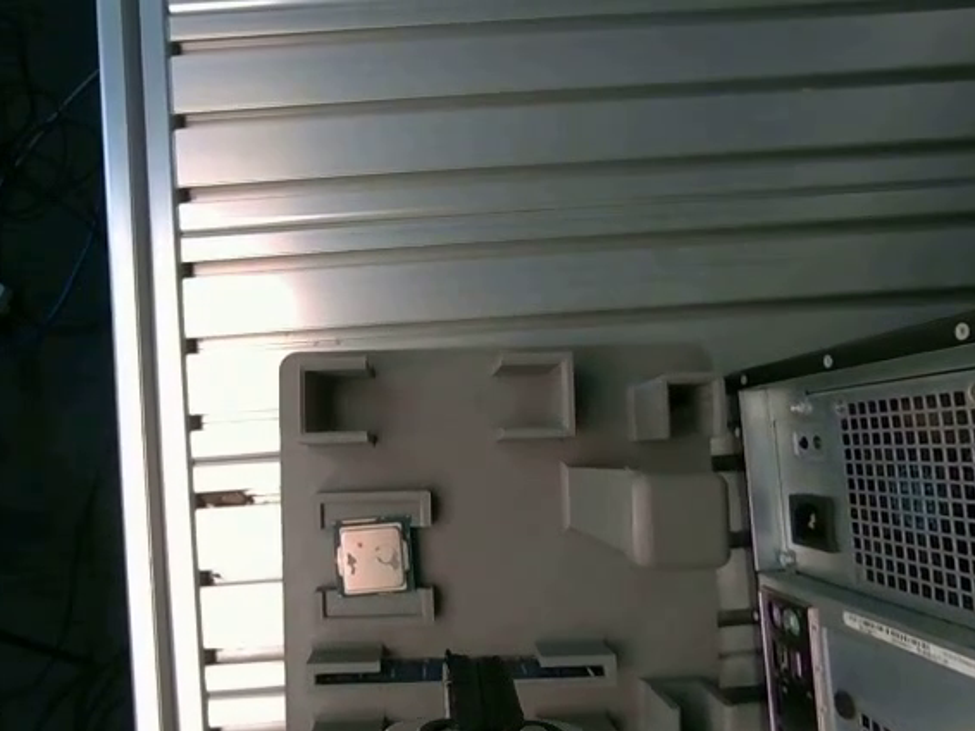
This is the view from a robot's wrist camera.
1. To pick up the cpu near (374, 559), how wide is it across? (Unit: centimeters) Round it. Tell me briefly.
Edge to edge, the cpu near (374, 559) spans 3 cm.
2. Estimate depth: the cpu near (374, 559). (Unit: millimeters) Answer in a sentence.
The estimated depth of the cpu near (374, 559) from the camera is 329 mm.
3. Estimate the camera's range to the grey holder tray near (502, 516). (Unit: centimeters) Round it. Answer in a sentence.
The grey holder tray near (502, 516) has a depth from the camera of 34 cm.
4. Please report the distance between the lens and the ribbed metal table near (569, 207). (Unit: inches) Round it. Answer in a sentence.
In this image, the depth of the ribbed metal table near (569, 207) is roughly 14 in.
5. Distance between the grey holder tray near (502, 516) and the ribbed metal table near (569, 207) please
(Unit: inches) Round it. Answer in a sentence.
Measured in 3D, the distance from the grey holder tray near (502, 516) to the ribbed metal table near (569, 207) is 6 in.
